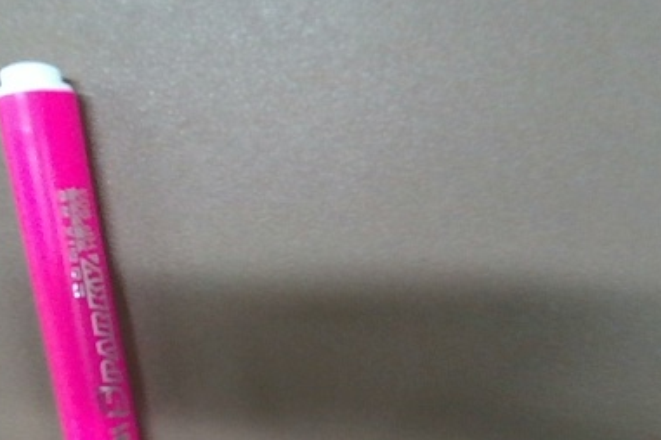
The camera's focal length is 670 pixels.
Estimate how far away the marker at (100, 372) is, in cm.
13.2
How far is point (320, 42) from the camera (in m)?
0.13
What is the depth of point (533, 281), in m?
0.13
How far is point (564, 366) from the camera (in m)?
0.14
